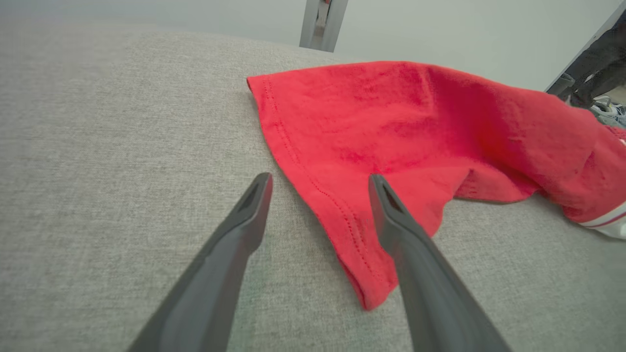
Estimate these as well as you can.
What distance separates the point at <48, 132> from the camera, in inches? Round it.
5 in
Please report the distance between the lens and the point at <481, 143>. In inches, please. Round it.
8 in
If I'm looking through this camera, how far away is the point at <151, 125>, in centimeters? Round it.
16 cm
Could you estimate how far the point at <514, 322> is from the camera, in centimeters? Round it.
13 cm
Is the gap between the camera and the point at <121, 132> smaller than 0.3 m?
Yes
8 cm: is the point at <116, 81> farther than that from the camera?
Yes
